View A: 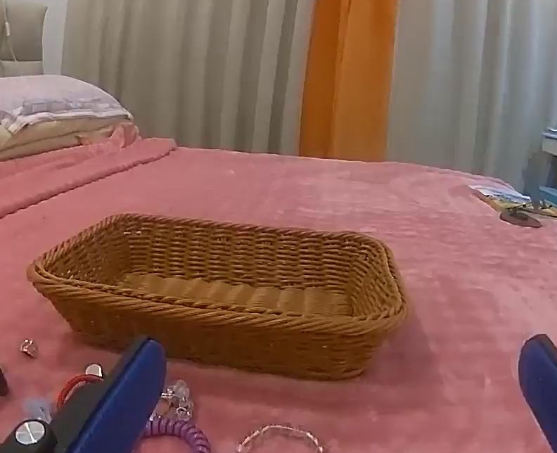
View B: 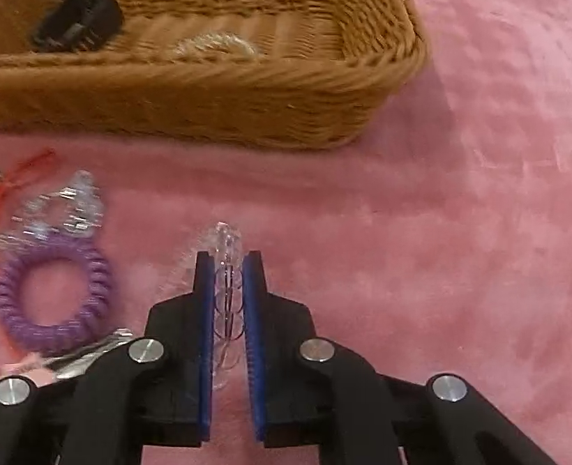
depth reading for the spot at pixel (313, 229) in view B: 18 cm
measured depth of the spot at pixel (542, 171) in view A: 197 cm
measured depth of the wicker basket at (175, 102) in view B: 18 cm
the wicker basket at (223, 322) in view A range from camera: 27 cm
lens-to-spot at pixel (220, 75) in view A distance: 207 cm
